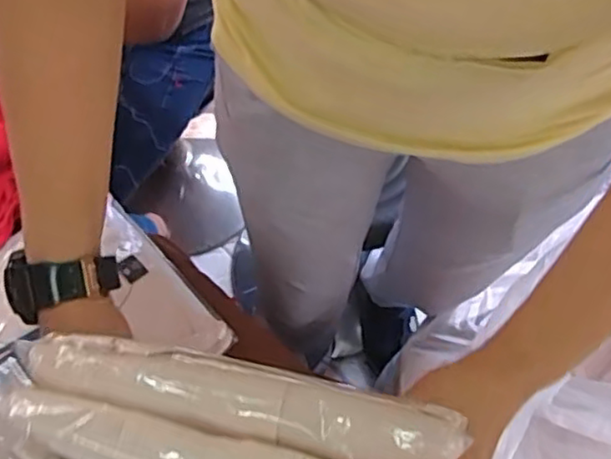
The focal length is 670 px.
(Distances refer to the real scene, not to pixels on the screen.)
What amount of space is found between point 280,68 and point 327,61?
45 mm

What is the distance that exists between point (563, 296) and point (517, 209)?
0.759ft

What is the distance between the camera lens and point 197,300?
64.9 centimetres

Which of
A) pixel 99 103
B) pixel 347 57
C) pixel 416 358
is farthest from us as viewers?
pixel 416 358

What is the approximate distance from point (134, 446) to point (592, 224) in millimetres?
287

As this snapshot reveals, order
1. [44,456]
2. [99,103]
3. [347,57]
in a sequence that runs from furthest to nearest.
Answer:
[347,57]
[99,103]
[44,456]

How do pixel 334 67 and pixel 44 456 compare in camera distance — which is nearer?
pixel 44 456

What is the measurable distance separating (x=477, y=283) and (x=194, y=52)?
47.9 cm

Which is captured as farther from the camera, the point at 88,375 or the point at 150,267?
the point at 150,267

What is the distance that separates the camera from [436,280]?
77.3 centimetres

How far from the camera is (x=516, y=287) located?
84.9cm

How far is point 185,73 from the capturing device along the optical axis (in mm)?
910

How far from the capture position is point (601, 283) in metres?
0.376

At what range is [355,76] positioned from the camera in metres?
0.475

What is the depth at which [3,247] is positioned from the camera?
2.074 feet

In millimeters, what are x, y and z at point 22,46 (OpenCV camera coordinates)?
(-162, -104, 384)

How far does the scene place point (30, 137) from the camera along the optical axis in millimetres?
393

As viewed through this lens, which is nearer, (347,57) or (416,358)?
(347,57)

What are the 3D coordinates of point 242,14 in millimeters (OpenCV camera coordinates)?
(-48, -159, 507)

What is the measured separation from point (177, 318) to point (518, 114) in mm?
355

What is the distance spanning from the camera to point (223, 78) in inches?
22.76

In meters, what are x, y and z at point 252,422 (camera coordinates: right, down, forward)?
(-0.025, 0.091, 0.307)

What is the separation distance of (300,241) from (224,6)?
9.90 inches
